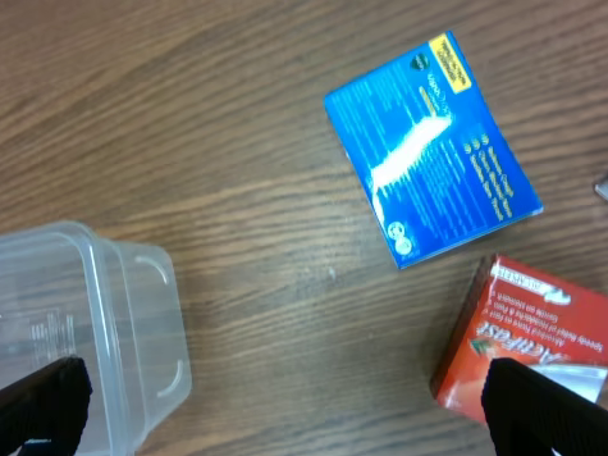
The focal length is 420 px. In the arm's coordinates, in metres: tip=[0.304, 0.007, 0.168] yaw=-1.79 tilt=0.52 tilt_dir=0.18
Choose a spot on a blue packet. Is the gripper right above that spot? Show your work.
Blue packet: at (447, 186)
Where the gripper would land: (341, 295)
Offset right in the picture ≈ 0.061 m
Offset up in the picture ≈ 0.065 m
Picture right, in the arm's axes = (cos(yaw), sin(yaw)) = (cos(-1.79), sin(-1.79)) = (-0.217, -0.976)
Picture up, in the arm's axes = (-sin(yaw), cos(yaw)) = (0.976, -0.217)
Move = offset right * picture right + offset up * picture up = 0.061 * (-0.217, -0.976) + 0.065 * (0.976, -0.217) = (0.050, -0.074) m
Goal = tip + move = (0.304, 0.007) + (0.050, -0.074) = (0.354, -0.067) m
Length of the move = sqrt(0.050^2 + (-0.074)^2) = 0.089 m
Lined up (within 0.02 m)? 0.089 >= 0.02, so no
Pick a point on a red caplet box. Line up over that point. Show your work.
Red caplet box: at (538, 320)
Where the gripper would land: (341, 295)
Offset right in the picture ≈ 0.104 m
Offset up in the picture ≈ -0.007 m
Picture right, in the arm's axes = (cos(yaw), sin(yaw)) = (cos(-1.79), sin(-1.79)) = (-0.217, -0.976)
Picture up, in the arm's axes = (-sin(yaw), cos(yaw)) = (0.976, -0.217)
Move = offset right * picture right + offset up * picture up = 0.104 * (-0.217, -0.976) + (-0.007) * (0.976, -0.217) = (-0.029, -0.100) m
Goal = tip + move = (0.304, 0.007) + (-0.029, -0.100) = (0.275, -0.093) m
Length of the move = sqrt((-0.029)^2 + (-0.100)^2) = 0.104 m
Lined up to begin with (within 0.02 m)? 0.104 >= 0.02, so no
